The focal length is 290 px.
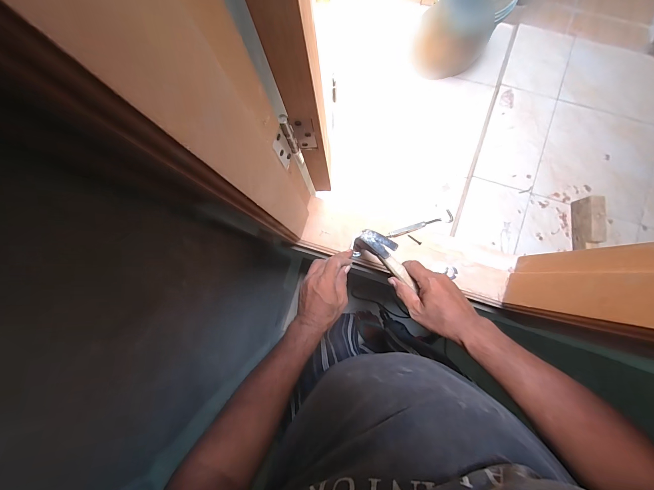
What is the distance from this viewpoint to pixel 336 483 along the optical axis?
0.231 meters

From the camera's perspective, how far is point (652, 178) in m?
1.319

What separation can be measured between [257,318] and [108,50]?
79.2 centimetres

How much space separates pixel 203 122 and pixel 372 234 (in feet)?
1.024

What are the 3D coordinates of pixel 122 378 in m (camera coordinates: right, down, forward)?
(-0.236, 0.154, 0.330)

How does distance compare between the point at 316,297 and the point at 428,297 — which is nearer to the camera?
the point at 428,297

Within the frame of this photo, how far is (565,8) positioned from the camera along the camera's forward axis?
4.822ft

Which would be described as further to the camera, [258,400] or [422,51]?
[422,51]

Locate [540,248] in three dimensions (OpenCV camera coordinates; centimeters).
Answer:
(96.8, 1.8, 130.0)

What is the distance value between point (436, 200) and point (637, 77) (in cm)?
110.4

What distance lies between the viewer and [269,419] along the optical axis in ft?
1.221

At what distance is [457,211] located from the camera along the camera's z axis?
1348 mm

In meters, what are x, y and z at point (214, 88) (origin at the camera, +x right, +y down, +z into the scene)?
(-0.068, -0.095, 0.173)

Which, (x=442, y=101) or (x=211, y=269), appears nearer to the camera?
(x=211, y=269)

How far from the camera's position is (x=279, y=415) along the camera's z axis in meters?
0.384

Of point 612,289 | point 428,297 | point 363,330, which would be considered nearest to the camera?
point 612,289

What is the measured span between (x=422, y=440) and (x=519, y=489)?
7.5 centimetres

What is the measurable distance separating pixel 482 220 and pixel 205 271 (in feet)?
4.220

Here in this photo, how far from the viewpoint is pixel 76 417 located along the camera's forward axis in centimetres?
28.0

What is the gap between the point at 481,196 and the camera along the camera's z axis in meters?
1.347

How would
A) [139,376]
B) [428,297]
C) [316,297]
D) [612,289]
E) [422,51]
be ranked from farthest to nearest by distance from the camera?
[422,51]
[316,297]
[428,297]
[139,376]
[612,289]

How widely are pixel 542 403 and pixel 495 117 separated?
1453 millimetres

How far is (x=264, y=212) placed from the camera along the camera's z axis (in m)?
0.324
